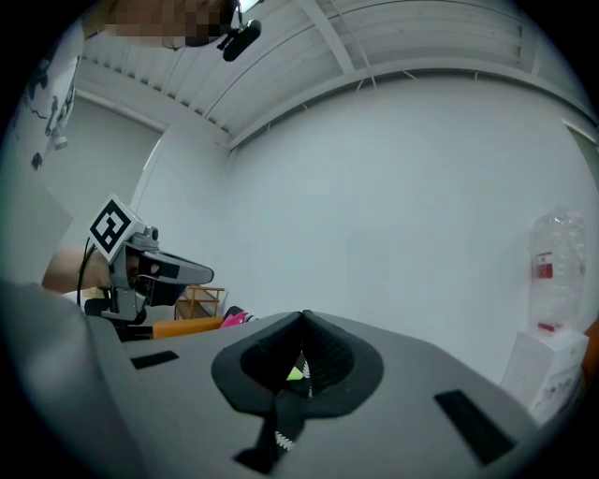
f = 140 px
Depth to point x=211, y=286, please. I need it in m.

1.469 m.

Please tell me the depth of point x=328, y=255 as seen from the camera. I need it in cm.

78.4 cm.

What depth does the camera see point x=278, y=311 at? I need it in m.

0.898 m.

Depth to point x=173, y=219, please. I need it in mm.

1348 mm.

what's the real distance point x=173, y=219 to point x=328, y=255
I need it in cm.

181.7 cm.

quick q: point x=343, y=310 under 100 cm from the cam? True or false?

True.

